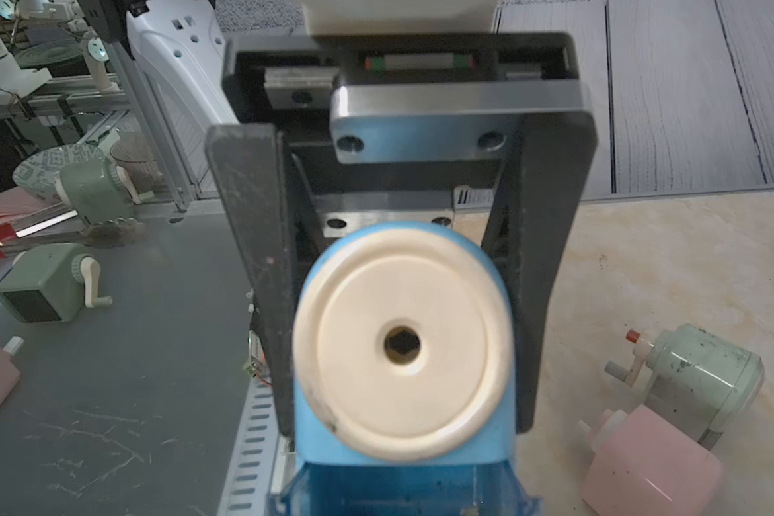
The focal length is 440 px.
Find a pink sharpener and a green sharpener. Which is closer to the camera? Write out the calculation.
Pink sharpener: at (652, 482), depth ≈ 27.7 cm
Green sharpener: at (48, 284), depth ≈ 47.7 cm
Depths: 27.7 < 47.7
Closer: pink sharpener
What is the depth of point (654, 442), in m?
0.293
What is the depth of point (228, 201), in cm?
11.3
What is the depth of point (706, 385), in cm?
32.0
